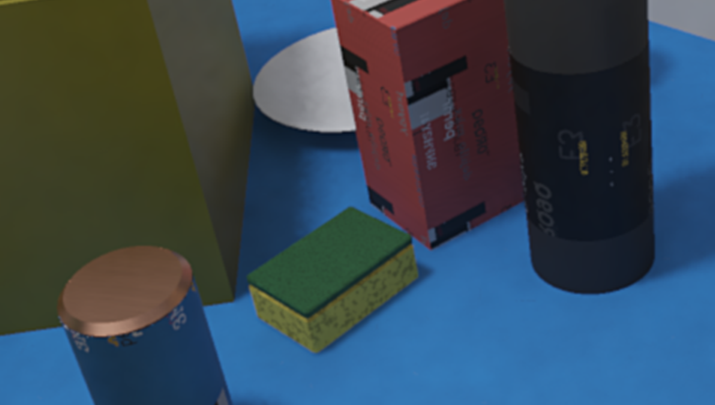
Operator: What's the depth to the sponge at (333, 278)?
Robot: roughly 69.0cm
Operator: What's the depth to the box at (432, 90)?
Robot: roughly 69.3cm
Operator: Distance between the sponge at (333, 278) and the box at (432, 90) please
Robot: roughly 12.5cm
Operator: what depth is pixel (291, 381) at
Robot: roughly 67.4cm
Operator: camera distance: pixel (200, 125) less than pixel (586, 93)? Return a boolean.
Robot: false
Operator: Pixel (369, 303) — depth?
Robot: roughly 70.4cm
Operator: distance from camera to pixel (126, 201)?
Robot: roughly 69.6cm
